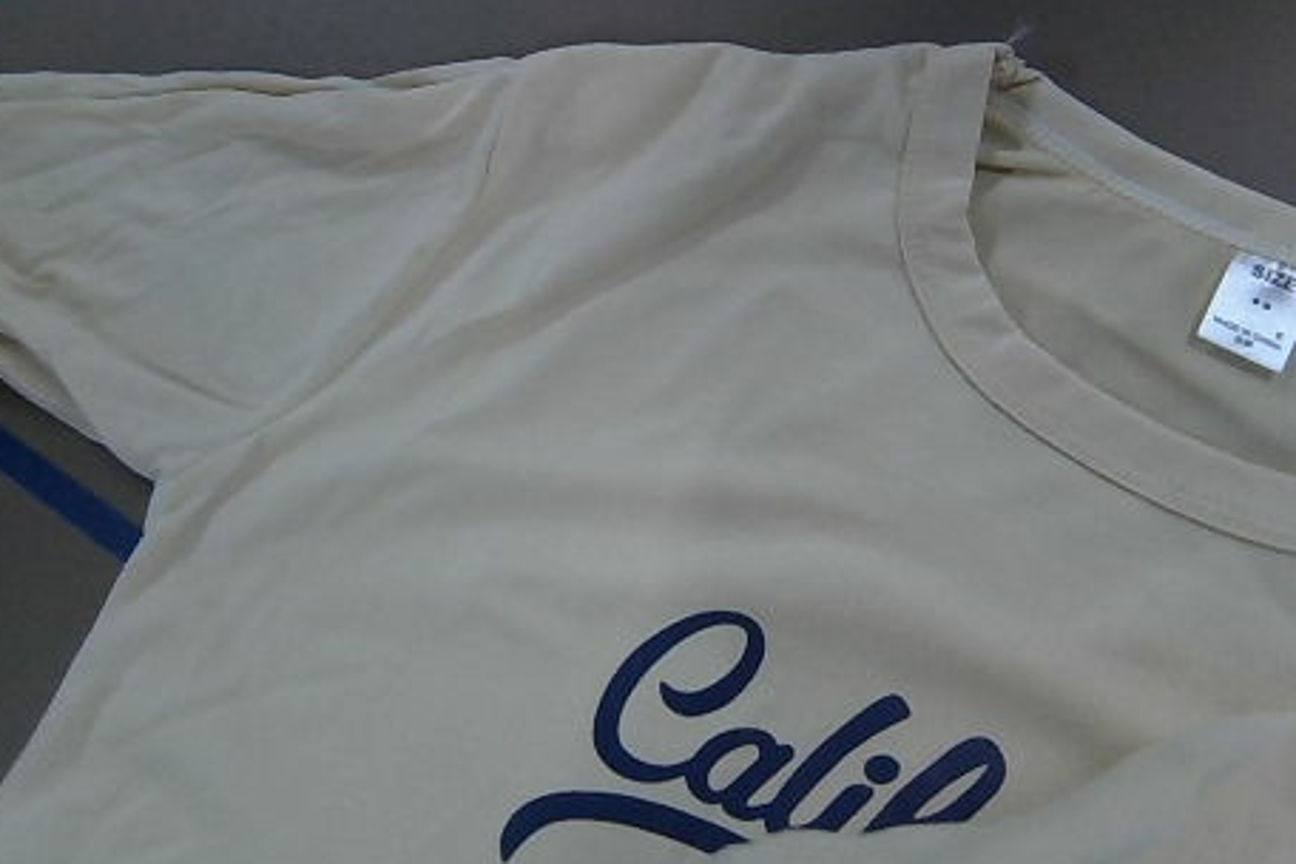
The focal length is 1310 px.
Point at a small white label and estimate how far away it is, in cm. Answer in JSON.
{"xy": [1260, 305], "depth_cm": 31.4}
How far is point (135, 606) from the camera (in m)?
0.353
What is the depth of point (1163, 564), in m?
0.301
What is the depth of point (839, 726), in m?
0.304
